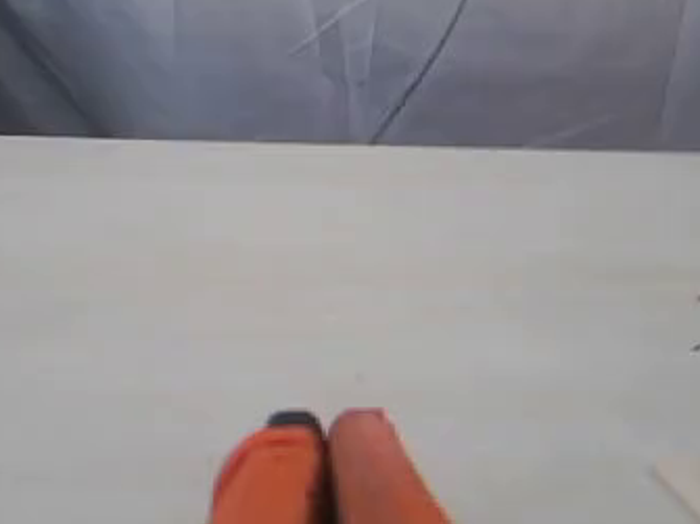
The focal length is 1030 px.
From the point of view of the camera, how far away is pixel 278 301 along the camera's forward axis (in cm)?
52.6

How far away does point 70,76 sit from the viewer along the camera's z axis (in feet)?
2.906

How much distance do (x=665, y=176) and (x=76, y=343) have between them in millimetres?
416

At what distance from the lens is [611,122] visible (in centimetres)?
85.9

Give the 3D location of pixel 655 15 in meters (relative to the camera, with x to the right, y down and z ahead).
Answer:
(0.239, -0.194, 0.809)

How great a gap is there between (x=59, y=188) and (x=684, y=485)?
1.278 ft

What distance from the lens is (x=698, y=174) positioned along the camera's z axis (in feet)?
2.318

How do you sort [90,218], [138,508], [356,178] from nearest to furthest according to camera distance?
[138,508] → [90,218] → [356,178]

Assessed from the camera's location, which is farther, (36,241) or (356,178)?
(356,178)

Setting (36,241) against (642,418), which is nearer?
(642,418)

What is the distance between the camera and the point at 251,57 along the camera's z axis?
0.826 meters

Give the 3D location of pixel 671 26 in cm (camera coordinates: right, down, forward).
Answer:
(25.3, -18.6, 81.3)

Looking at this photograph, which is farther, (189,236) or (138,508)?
(189,236)

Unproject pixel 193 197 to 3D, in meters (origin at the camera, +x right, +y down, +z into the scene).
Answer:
(-0.095, -0.039, 0.621)

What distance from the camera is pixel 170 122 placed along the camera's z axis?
2.849 feet

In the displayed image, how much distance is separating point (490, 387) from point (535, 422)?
0.096 ft

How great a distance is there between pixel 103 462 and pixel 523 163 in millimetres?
389

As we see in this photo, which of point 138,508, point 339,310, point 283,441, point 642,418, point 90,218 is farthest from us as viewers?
point 90,218

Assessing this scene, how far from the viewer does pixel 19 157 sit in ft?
2.144

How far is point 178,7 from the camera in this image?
807mm

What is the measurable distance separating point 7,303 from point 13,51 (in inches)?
18.08

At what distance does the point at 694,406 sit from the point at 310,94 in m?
0.460

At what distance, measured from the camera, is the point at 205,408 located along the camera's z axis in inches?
17.58
